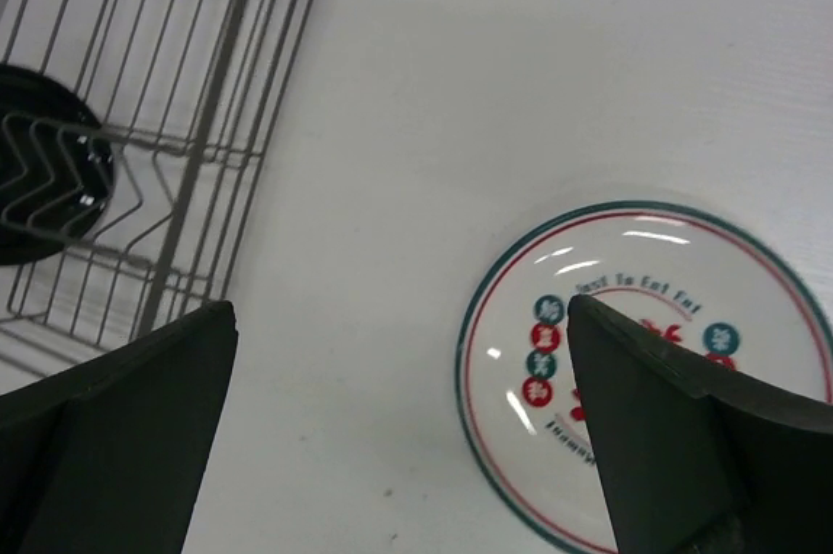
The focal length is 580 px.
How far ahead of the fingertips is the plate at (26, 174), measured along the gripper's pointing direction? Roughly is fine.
around 226 mm
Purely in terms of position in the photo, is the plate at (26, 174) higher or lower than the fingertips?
higher
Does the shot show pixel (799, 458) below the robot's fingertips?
yes
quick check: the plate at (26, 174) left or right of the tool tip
left
